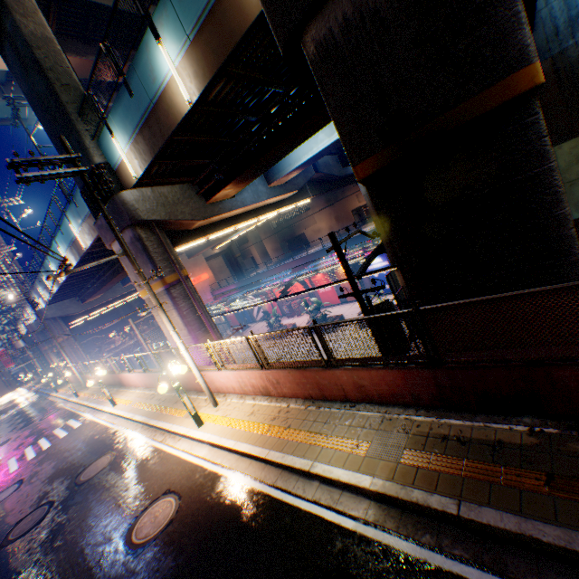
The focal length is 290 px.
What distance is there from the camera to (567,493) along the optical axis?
365 cm

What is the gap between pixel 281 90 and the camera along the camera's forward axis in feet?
34.1

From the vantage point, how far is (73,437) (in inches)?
601

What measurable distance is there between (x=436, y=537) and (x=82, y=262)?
2700cm

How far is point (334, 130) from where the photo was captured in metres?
15.7

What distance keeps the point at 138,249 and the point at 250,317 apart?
34.0 meters

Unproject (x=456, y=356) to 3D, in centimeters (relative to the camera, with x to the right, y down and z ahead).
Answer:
(313, 127, 543)

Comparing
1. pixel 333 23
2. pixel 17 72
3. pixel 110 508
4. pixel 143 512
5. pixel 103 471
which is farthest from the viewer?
pixel 17 72

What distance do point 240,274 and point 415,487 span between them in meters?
55.7

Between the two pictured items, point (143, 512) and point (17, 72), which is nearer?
point (143, 512)

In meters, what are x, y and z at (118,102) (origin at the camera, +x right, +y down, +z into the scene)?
(-6.57, -7.19, 11.15)

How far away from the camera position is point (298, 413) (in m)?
7.80

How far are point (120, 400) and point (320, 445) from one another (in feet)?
50.1

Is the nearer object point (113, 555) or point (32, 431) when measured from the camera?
point (113, 555)

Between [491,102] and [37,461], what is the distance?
2170cm

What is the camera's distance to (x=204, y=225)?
17156mm

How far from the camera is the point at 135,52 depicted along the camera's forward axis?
2552 cm

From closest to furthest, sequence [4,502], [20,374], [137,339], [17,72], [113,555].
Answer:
[113,555] → [4,502] → [17,72] → [137,339] → [20,374]

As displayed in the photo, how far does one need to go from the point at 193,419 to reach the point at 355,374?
22.2 ft

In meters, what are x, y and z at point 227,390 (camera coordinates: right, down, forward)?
(-2.33, 3.80, 10.91)

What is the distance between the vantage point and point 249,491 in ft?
20.8

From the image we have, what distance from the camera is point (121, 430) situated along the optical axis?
13.1 metres
